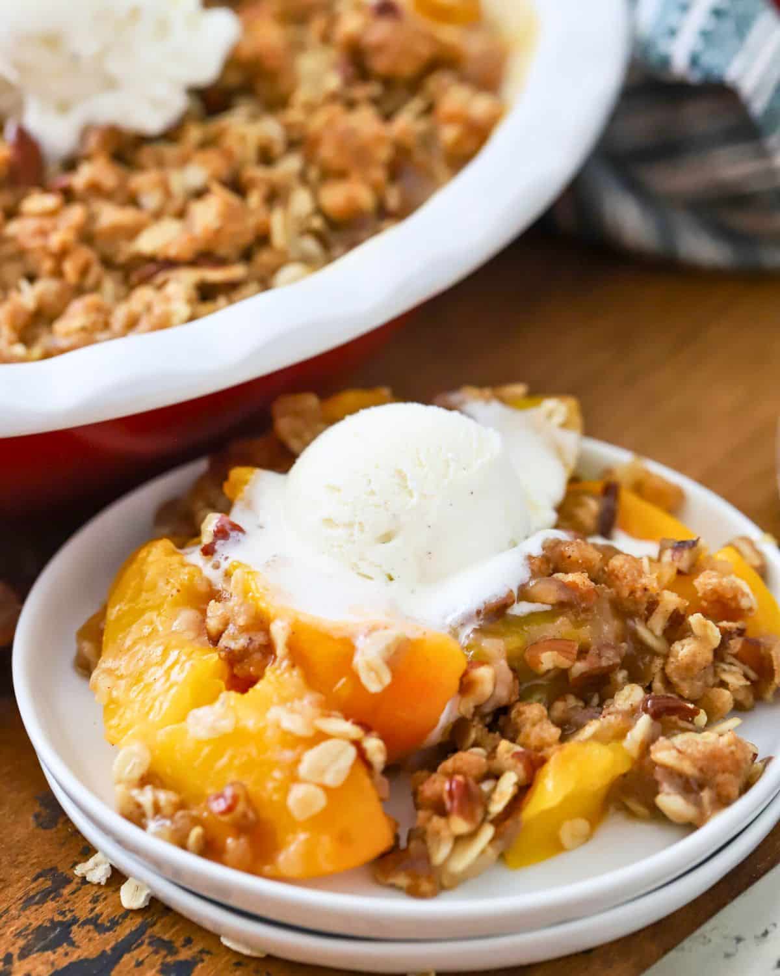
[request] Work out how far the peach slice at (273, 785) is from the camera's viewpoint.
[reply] The camera is 344 mm from the peach slice at (273, 785).
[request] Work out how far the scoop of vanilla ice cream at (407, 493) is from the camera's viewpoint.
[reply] The camera is 394 mm from the scoop of vanilla ice cream at (407, 493).
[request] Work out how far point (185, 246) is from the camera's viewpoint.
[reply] The camera is 460 mm from point (185, 246).
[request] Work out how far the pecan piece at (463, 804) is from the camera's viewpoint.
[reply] The camera is 346 mm from the pecan piece at (463, 804).
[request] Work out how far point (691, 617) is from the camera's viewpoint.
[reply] The camera is 380 mm from point (691, 617).
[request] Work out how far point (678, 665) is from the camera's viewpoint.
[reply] The camera is 374 mm from point (678, 665).
